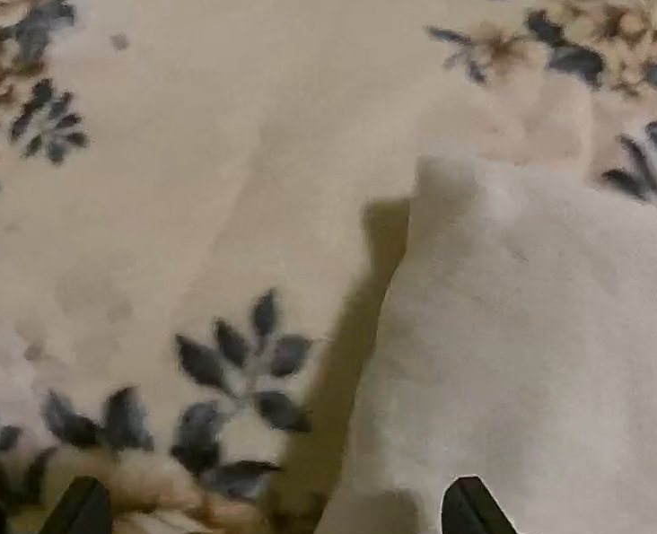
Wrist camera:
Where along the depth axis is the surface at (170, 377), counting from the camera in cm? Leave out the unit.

17.6

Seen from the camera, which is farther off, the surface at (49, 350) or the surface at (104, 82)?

surface at (104, 82)

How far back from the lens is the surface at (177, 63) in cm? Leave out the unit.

22.0

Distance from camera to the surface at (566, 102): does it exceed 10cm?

yes

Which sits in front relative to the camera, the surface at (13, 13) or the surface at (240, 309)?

surface at (240, 309)

